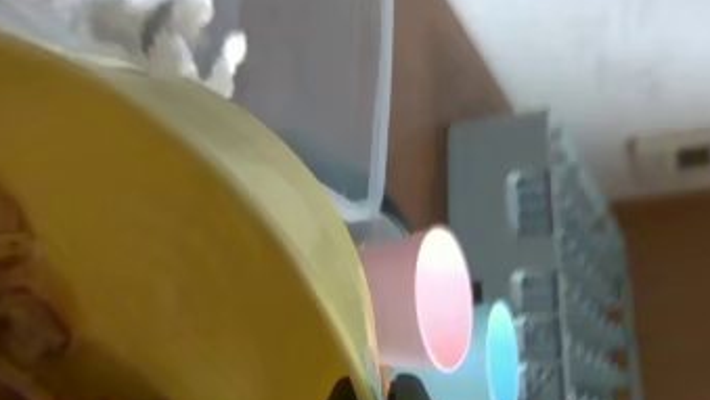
Roughly how much farther back than the surface at (470, 327) is the surface at (457, 164), in meters? No need to be exact. Leave out the unit.
Answer: 0.28
From the camera, how far is the surface at (440, 151), in meters? No need to be exact. Leave out the unit.
Answer: 0.66
From the camera, how far is the surface at (461, 72), in meters? No need to be exact. Leave out the unit.
Answer: 0.75
distance camera the surface at (294, 68)
I need it in meters. No need to be exact. Leave out the unit.
Answer: 0.33
Work out how far the surface at (654, 112) is from the camera's viewpoint. I need it in meters. No need to be exact. Leave out the unit.
Answer: 0.95
